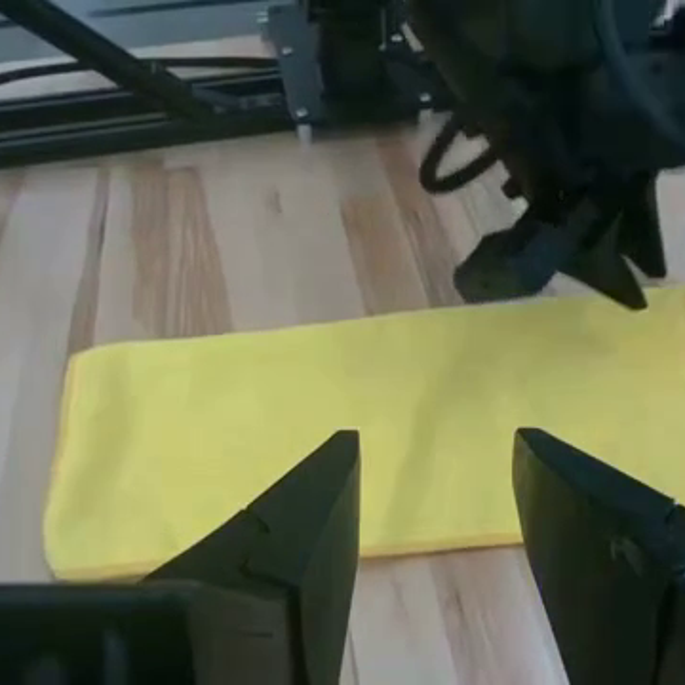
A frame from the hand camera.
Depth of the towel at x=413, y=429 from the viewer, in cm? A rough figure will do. Roughly 36 centimeters
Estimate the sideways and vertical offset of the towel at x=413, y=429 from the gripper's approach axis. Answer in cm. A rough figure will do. 1 centimeter to the right, then 12 centimeters down
